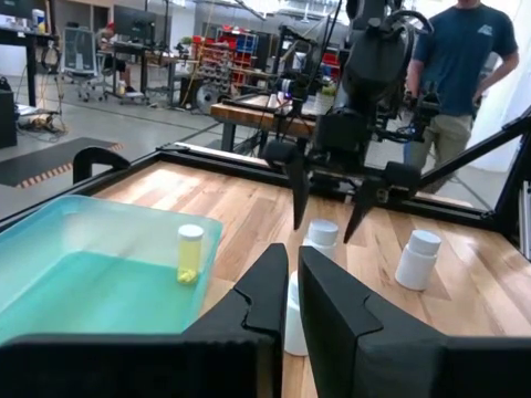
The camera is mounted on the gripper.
(1) If the white bottle at pixel 418,259 and the small yellowish bottle at pixel 189,231 swapped places, would the white bottle at pixel 418,259 end up farther left in the picture?
a) yes
b) no
Solution: a)
(2) Cutting the photo along a vertical line between the white bottle at pixel 418,259 and the small yellowish bottle at pixel 189,231, which half, right or left, would the white bottle at pixel 418,259 end up in?
a) right
b) left
Solution: a)
